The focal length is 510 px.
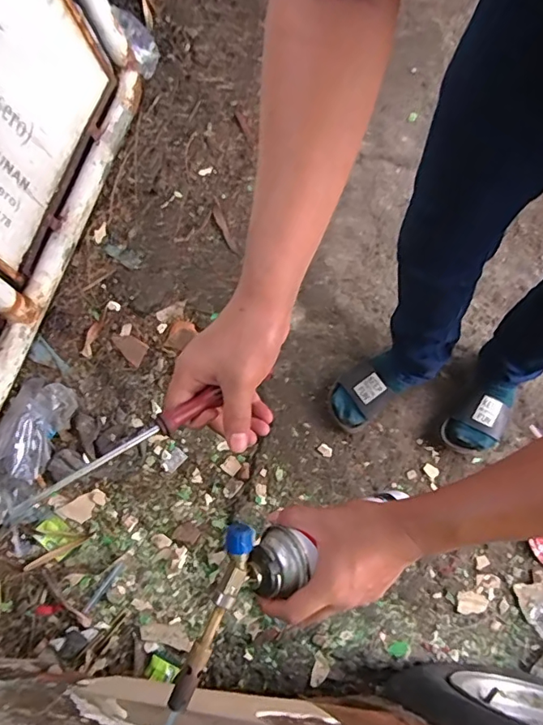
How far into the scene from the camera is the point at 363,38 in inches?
14.47

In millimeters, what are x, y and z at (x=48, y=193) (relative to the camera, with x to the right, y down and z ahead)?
(-450, -336, 1060)

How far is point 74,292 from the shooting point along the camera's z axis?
3.595ft

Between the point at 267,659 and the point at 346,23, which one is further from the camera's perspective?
the point at 267,659

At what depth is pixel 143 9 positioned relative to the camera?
4.388 ft

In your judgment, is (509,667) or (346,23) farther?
(509,667)

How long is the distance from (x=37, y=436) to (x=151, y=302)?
361 millimetres

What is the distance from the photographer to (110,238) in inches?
45.24

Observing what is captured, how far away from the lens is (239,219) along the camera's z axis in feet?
3.858

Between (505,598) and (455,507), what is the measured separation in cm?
76.7

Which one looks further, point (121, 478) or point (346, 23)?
point (121, 478)

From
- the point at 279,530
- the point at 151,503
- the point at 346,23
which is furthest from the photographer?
the point at 151,503

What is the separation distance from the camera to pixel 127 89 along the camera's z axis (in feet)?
3.938

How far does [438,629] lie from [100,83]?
4.333 ft

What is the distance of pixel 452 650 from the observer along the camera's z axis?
91.7 cm

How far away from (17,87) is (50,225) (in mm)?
238

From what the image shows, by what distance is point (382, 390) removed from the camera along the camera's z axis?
3.296 feet

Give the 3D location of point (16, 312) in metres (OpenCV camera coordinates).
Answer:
(-0.490, -0.092, 0.988)

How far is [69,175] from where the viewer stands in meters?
1.101

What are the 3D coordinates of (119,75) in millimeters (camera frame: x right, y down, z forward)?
(-334, -625, 1182)

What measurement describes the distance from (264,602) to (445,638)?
70.6cm

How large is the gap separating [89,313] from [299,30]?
2.739 ft

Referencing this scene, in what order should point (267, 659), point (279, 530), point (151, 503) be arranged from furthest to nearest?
point (151, 503) > point (267, 659) > point (279, 530)
